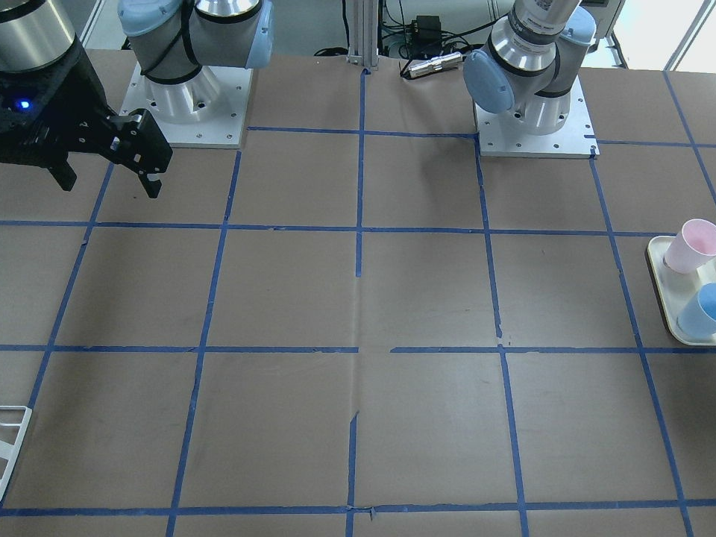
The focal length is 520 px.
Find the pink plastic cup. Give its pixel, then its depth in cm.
(699, 240), 93.7 cm
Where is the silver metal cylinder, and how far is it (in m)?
(444, 61), 1.183 m
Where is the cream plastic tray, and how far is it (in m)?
(676, 289), 0.936 m
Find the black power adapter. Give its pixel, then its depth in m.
(428, 25), 2.284 m
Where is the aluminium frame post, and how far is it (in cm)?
(363, 51), 116.0 cm
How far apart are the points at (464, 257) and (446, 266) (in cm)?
3.9
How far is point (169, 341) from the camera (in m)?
0.844
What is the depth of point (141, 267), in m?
0.909
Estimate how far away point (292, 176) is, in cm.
102.9
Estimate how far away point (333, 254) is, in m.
0.943
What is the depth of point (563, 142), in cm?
109.1
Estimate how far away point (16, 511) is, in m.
0.715
